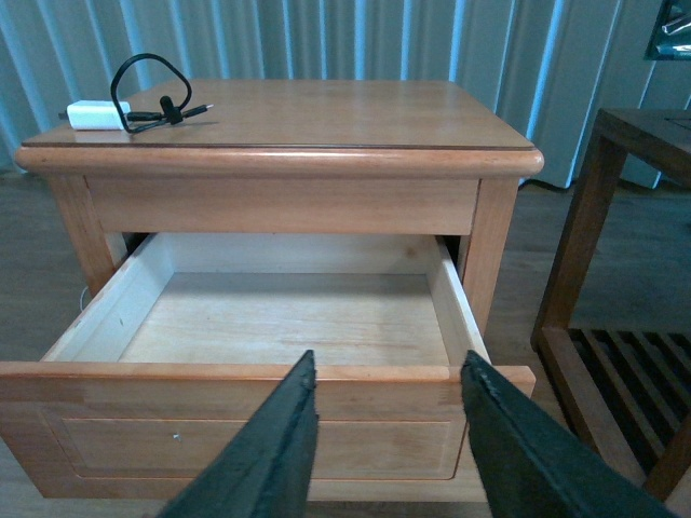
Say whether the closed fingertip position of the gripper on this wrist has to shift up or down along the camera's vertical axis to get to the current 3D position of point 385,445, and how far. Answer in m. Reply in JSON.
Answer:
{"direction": "down", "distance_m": 0.106}

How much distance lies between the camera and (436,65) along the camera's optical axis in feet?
4.564

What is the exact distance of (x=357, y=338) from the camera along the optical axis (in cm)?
45.7

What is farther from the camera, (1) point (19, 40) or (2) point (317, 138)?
(1) point (19, 40)

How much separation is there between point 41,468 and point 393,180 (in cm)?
37.1

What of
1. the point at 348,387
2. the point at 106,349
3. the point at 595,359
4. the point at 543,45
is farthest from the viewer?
the point at 543,45

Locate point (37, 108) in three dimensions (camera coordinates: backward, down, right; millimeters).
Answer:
(-1516, -556, -1101)

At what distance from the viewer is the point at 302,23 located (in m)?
1.372

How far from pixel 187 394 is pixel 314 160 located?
0.717 ft

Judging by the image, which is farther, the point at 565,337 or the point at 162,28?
the point at 162,28

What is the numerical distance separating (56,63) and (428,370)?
1.701 m

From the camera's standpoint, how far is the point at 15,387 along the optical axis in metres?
0.279

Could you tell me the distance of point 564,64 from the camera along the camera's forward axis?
1.328 metres

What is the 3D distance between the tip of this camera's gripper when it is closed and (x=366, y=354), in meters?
0.345

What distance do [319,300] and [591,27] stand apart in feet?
4.185

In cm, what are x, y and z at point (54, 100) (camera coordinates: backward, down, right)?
(-149.8, -57.6, -102.7)

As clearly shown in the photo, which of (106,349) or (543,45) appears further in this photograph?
(543,45)

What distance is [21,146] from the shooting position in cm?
39.0

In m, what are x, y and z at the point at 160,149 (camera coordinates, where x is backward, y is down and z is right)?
(-0.384, -0.103, -0.167)

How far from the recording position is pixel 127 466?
0.323 m

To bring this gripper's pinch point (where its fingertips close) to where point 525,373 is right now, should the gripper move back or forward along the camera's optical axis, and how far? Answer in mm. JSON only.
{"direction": "forward", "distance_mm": 177}

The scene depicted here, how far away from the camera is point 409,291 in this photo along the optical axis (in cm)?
52.4

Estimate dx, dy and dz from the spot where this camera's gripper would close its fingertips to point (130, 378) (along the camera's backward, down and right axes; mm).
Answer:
(-171, 50, -145)

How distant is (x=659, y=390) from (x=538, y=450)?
833mm

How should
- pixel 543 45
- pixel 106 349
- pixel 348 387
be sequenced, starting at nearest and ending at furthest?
pixel 348 387, pixel 106 349, pixel 543 45

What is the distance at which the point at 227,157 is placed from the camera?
1.252 ft

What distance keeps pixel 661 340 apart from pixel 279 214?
789 mm
